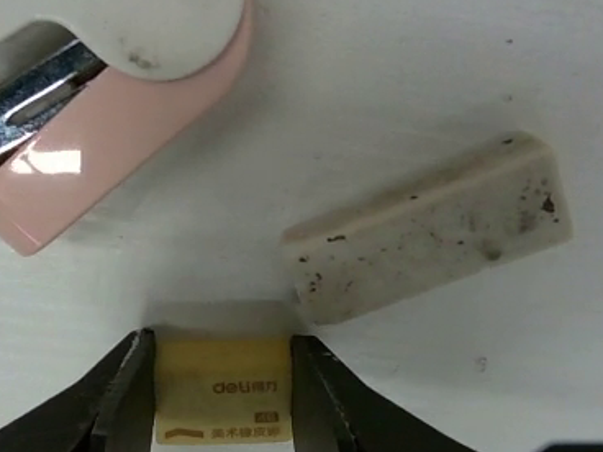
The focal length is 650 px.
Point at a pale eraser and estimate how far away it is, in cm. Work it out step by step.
Pixel: (484, 212)
Opposite edges: (294, 276), (559, 181)
Apparent size = √((559 - 294)² + (276 - 181)²) = 282 px
Actual size ≈ 5.2 cm
Distance = focal length × actual size / apparent size = 650 × 5.2 / 282 = 12.0 cm
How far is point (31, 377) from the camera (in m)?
0.156
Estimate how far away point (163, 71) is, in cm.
9.7
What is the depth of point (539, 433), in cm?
15.9
